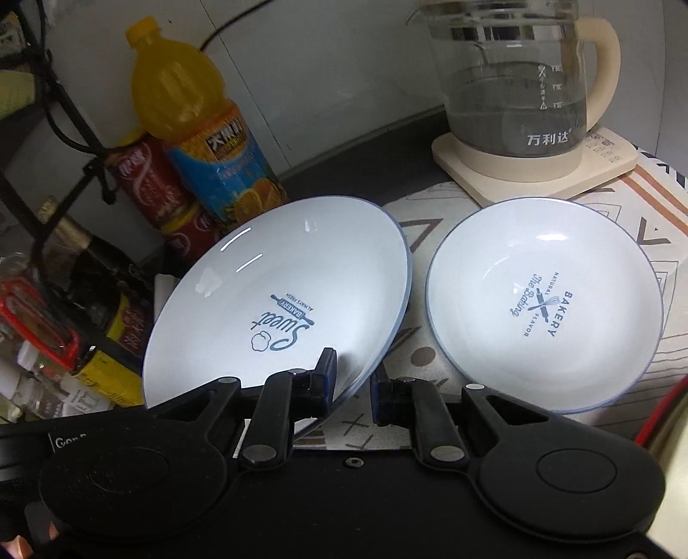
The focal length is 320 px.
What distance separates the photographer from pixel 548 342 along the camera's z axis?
18.5cm

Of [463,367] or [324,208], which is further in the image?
[324,208]

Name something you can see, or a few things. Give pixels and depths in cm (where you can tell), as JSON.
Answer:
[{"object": "glass kettle", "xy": [516, 82]}, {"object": "orange juice bottle", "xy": [202, 142], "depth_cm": 22.8}]

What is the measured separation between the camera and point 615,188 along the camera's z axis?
0.784ft

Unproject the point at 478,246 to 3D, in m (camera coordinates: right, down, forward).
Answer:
(0.097, -0.030, 0.232)

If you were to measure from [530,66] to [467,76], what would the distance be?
0.182 ft

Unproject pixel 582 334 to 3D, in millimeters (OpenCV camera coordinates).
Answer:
(159, 34, 178)

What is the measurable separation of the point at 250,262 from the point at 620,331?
0.277m

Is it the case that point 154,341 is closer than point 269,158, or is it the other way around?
point 154,341

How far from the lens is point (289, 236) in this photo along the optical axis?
8.80 inches

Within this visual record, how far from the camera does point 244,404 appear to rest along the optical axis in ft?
0.288

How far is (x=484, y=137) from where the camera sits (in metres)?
0.242

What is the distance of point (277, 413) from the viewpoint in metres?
0.072

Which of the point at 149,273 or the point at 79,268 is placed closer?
the point at 79,268

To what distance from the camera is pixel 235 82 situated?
0.905 ft

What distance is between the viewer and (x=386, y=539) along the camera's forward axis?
36 millimetres

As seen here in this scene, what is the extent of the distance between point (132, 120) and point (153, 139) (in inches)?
2.23

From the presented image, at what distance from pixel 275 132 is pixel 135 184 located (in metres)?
0.168
